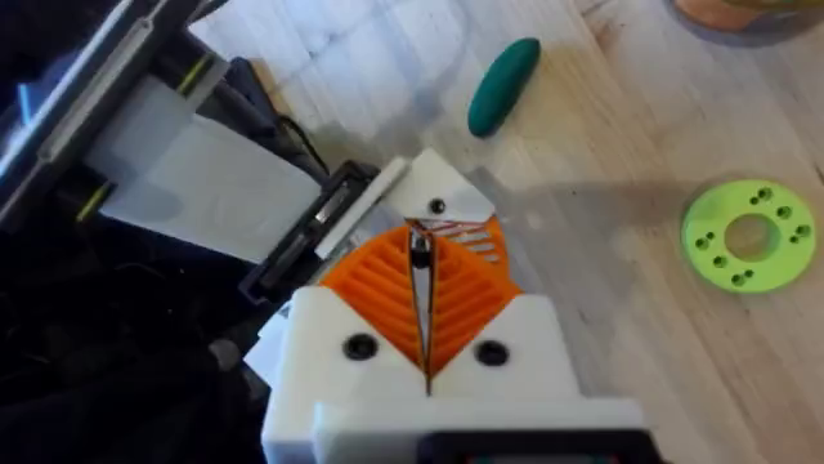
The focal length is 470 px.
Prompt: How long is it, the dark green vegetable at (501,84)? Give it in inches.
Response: 3.5 in

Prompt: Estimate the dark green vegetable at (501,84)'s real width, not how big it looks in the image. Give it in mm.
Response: 35 mm

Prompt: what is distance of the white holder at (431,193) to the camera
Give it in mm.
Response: 258 mm

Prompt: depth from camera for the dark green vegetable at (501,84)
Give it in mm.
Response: 385 mm

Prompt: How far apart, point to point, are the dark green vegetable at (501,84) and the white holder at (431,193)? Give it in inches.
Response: 6.8 in

